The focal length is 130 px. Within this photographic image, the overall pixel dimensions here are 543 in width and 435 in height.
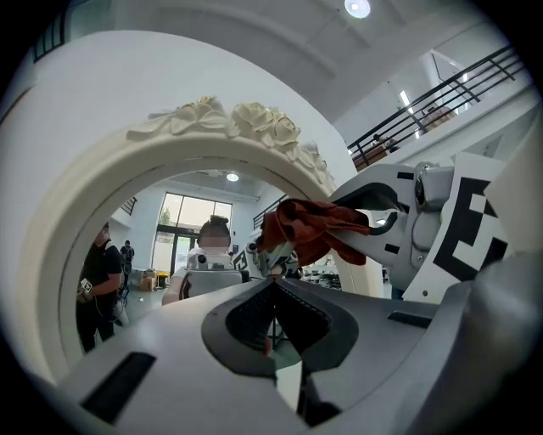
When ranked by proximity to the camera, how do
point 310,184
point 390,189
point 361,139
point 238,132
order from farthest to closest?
point 361,139 → point 310,184 → point 238,132 → point 390,189

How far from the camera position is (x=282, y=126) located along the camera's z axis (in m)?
0.154

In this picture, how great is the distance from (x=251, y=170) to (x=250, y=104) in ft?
0.295

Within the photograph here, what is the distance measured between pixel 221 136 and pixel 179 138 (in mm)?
45

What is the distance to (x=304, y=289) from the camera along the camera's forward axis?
8.5 centimetres

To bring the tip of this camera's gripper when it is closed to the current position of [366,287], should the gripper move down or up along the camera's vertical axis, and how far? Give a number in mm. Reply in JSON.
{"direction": "down", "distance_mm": 84}

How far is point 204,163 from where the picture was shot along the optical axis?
0.147 meters

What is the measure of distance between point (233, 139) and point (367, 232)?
0.176 metres

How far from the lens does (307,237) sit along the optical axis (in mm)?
123

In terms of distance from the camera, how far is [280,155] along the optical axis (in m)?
0.165

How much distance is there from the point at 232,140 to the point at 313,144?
121 millimetres

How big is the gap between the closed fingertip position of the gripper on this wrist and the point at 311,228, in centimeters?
5.3

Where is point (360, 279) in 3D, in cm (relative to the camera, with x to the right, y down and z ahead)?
(16.8, 12.1, 20.3)

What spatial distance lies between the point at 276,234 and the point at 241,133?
129mm

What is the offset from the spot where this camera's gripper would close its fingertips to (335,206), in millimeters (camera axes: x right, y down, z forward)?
(59, -64, 18)

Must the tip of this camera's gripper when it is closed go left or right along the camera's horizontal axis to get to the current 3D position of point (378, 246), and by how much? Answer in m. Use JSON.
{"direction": "right", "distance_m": 0.089}

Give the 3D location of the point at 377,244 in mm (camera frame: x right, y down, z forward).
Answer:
(97, 26, 97)

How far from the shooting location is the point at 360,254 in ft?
0.403

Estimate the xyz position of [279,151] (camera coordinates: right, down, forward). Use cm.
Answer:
(1.0, -8.8, 16.4)

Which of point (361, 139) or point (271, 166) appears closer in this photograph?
point (271, 166)

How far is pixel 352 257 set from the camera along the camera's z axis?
128mm

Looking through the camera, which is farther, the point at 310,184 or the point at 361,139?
the point at 361,139

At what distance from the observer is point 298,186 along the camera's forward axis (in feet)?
0.647

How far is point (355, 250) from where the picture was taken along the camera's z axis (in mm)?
127

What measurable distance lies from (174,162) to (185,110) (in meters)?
0.058

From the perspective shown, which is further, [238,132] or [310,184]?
[310,184]

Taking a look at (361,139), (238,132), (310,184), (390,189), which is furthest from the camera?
(361,139)
